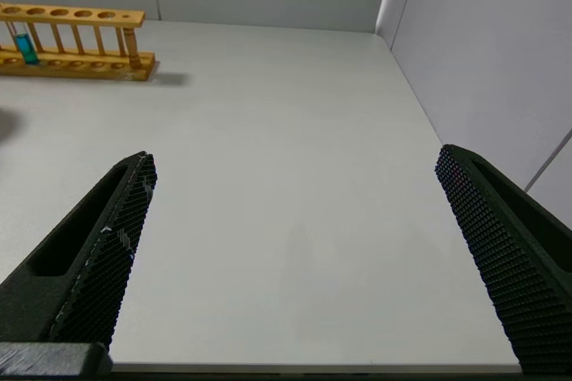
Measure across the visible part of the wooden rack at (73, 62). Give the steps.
Real size ≈ 9.4 cm
Edges: (20, 75), (24, 5)
Size in the image = √((24 - 20)² + (75 - 5)²) = 70 px
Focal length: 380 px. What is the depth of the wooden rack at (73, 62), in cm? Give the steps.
Distance from the camera = focal length · real size / size in the image = 380 · 9.4 / 70 = 51.0 cm
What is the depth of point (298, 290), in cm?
31.4
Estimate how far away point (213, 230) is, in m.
0.35
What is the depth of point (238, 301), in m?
0.30
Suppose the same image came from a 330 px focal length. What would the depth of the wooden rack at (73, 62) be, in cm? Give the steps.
Distance from the camera = focal length · real size / size in the image = 330 · 9.4 / 70 = 44.3 cm
